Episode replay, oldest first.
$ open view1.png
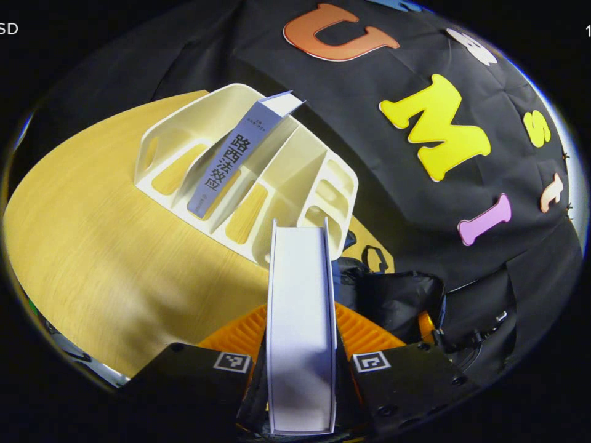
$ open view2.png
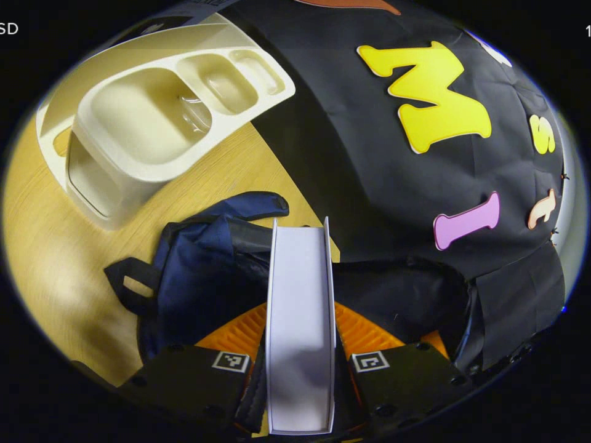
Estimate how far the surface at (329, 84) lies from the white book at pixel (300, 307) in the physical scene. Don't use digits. forty-six centimetres
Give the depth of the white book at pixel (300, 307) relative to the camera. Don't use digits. eleven centimetres
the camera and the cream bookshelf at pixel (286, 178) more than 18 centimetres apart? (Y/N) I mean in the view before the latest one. Y
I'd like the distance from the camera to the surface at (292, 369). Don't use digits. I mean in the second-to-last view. eight centimetres
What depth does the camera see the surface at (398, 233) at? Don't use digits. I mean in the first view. seventy-seven centimetres
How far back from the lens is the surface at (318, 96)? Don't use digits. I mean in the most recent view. thirty-four centimetres
